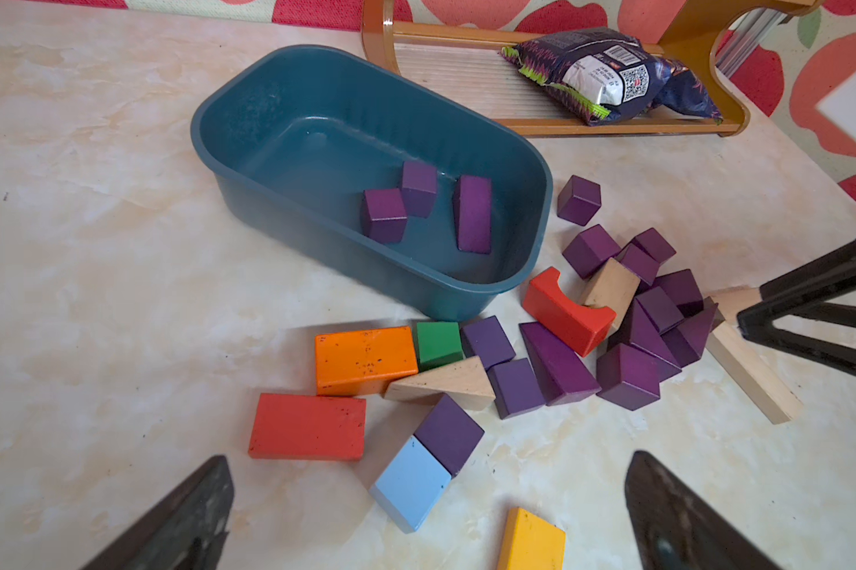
Approaching the red block at (305, 428) to sweep it apart from the green block at (437, 334): come at it from the left or right, in camera terms?

right

A guess about which side of the orange block at (363, 361) the long yellow block at (533, 546) is on turned out correct. Which side was guessed, left or right?

right

To slide the long yellow block at (533, 546) until it touches the orange block at (363, 361), which way, right or left, must the long yellow block at (533, 546) be pushed as seen in the image?

left

